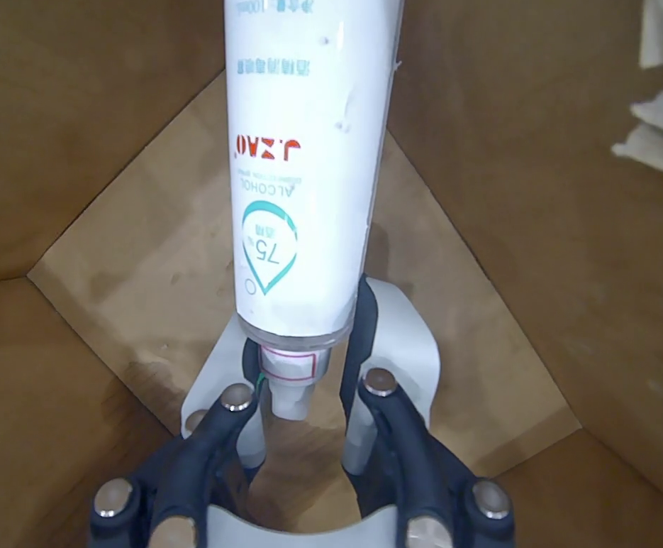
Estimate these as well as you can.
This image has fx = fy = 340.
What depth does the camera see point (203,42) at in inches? 5.6
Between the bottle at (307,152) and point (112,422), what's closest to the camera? bottle at (307,152)
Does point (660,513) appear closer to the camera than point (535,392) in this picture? yep
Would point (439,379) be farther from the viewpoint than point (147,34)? yep
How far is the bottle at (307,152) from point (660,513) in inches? 8.8
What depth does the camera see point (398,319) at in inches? 3.9
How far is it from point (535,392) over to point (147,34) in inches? 10.0
